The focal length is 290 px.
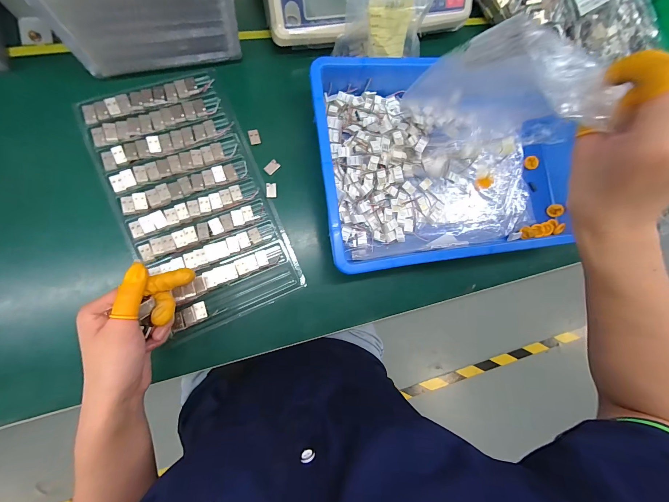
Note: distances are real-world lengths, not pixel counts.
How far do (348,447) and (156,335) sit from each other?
0.649 feet

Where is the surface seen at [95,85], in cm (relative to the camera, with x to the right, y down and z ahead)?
(-27.6, -19.3, 33.5)

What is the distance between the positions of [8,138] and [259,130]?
0.908ft

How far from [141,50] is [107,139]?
10.4 cm

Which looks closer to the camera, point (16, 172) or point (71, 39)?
point (71, 39)

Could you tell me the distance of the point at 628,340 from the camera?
0.26 m

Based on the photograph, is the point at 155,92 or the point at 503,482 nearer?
the point at 503,482

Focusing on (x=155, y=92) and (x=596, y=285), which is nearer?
(x=596, y=285)

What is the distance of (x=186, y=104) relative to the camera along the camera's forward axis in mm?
344

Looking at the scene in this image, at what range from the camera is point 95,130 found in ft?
1.06

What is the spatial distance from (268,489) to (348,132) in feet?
1.19

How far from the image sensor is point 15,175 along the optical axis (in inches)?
12.86

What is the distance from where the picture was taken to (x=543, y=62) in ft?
0.67

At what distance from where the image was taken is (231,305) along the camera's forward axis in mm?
339

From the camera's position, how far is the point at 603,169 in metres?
0.20

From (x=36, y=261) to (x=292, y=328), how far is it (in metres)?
0.30

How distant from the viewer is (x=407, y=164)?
386 millimetres

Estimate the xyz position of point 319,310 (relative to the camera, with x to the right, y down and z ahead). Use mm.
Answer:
(-18, 73, 356)

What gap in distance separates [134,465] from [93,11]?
16.46 inches

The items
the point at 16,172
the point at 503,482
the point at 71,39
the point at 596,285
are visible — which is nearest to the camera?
the point at 503,482

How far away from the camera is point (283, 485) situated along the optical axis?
0.623 ft

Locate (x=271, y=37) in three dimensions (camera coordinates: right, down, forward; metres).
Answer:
(-0.081, -0.272, 0.368)

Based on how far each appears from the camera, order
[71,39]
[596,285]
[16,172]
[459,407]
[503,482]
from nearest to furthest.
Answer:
1. [503,482]
2. [596,285]
3. [71,39]
4. [16,172]
5. [459,407]
